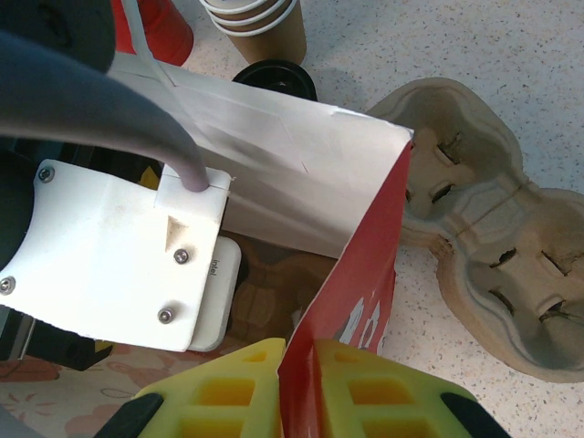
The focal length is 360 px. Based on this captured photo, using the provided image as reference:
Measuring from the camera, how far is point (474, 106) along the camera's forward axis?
0.804 feet

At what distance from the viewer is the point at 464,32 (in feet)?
1.195

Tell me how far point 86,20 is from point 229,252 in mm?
77

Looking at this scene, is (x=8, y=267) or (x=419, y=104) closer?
(x=8, y=267)

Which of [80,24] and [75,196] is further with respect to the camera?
[75,196]

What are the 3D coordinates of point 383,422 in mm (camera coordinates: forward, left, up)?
(57, -15, -32)

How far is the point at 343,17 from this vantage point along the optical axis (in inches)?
15.93

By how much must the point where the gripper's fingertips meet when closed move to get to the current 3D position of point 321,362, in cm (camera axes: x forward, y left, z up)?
(-1.8, -0.5, 0.5)

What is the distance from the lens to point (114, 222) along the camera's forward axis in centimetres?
11.7

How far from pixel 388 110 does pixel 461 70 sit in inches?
6.07

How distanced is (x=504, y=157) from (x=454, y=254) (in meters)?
0.074

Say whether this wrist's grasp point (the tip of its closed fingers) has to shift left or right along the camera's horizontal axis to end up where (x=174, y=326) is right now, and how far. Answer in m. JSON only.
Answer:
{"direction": "left", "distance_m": 0.041}

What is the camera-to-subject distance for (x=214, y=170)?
109 mm

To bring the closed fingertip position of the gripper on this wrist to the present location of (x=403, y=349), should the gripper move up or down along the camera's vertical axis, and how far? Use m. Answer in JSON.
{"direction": "down", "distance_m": 0.073}

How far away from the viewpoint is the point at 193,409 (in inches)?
2.31

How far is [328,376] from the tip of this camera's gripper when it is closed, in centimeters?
2.5

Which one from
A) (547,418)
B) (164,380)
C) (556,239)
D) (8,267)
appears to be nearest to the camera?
(164,380)

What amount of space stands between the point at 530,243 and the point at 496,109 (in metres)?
0.151

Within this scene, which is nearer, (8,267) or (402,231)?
(8,267)

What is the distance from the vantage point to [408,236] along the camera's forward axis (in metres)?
0.249

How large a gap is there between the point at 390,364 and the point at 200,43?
0.471 m

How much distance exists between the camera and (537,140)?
0.320 metres

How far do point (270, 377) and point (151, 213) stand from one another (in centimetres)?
7.2

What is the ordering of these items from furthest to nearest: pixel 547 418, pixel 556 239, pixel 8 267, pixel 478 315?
1. pixel 547 418
2. pixel 556 239
3. pixel 478 315
4. pixel 8 267

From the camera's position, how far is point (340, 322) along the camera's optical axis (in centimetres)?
10.4

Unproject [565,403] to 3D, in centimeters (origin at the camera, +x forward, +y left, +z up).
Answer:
(26.7, -20.5, -13.7)

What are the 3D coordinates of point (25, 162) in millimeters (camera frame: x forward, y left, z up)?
(128, 97, 22)
